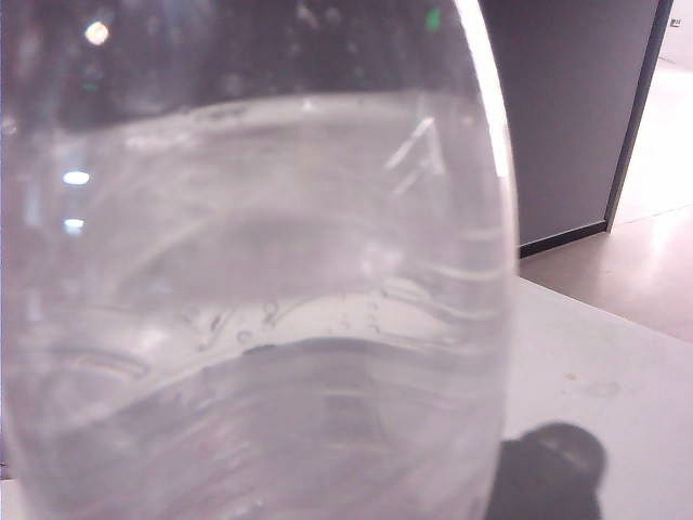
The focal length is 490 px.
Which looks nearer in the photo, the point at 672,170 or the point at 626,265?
the point at 626,265

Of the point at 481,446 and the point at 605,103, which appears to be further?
the point at 605,103

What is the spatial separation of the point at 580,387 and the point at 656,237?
220.9cm

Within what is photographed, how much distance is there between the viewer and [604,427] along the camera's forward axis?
24.6 centimetres

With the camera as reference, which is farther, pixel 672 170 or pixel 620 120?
pixel 672 170

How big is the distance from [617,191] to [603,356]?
2026mm

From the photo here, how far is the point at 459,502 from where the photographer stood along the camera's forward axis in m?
0.212

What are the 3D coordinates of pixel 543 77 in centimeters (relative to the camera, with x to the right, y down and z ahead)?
(60.8, -57.8, 158.2)

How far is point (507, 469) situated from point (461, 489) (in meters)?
0.024

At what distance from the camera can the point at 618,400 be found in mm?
262

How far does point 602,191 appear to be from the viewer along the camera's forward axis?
200.6 cm

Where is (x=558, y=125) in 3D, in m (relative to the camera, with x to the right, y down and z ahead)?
(0.709, -0.460, 1.709)

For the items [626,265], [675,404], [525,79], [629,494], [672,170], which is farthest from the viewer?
[672,170]

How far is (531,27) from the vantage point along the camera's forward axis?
1.477 meters

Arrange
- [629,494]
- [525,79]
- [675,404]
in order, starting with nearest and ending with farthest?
1. [629,494]
2. [675,404]
3. [525,79]

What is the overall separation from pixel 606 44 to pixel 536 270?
0.809 metres

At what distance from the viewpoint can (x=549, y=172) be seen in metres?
1.794

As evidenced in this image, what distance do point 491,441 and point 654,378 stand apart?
111 millimetres

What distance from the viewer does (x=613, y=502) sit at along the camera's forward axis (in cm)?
21.0

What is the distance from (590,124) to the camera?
1791 mm

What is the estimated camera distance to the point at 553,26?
1520 mm

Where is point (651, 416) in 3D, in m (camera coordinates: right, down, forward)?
(0.152, 0.081, 0.252)

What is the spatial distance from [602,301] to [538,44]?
34.35 inches
